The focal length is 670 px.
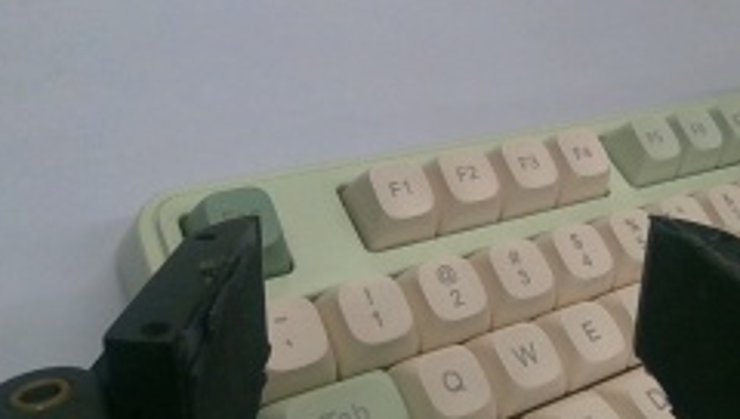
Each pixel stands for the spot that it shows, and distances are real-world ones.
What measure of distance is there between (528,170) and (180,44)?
0.133 meters

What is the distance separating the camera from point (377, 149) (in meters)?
0.222

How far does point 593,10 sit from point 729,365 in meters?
0.274

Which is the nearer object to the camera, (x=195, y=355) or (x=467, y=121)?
(x=195, y=355)

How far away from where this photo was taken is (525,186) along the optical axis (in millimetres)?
166

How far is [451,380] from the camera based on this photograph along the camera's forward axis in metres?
0.130

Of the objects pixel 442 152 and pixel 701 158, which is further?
pixel 701 158

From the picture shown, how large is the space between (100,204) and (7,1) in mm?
97

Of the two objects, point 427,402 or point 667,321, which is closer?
point 667,321

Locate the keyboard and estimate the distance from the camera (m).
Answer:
(504, 180), 0.169 m

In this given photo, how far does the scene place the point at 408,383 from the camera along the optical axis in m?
0.128

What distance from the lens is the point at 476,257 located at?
151mm

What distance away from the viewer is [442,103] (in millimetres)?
247

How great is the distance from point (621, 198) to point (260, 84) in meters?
0.123

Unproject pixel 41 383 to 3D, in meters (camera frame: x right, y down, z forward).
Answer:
(-0.034, 0.018, 0.069)

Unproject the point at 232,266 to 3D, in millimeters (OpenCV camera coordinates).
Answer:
(-17, 7, 86)

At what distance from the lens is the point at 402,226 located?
0.497ft

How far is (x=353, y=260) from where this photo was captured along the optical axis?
14.9 centimetres
